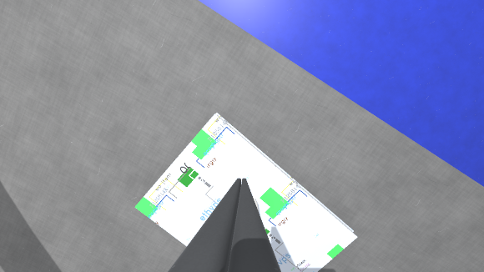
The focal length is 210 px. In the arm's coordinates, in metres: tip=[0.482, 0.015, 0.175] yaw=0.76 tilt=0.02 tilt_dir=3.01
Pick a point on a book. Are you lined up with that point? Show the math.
Book: at (273, 189)
Going straight down, the gripper lands at: (251, 138)
Gap right in the image ≈ 0.028 m
Gap up in the image ≈ -0.061 m
Image right, in the arm's axes = (cos(yaw), sin(yaw)) = (cos(0.76), sin(0.76)) = (0.725, 0.689)
Image up, in the arm's axes = (-sin(yaw), cos(yaw)) = (-0.689, 0.725)
Move = gap right * image right + gap up * image up = 0.028 * (0.725, 0.689) + (-0.061) * (-0.689, 0.725) = (0.062, -0.025) m
Target = tip + move = (0.482, 0.015) + (0.062, -0.025) = (0.544, -0.010) m
Length of the move = sqrt(0.062^2 + (-0.025)^2) = 0.067 m
Lined up (within 0.02 m)? 0.067 >= 0.02, so no
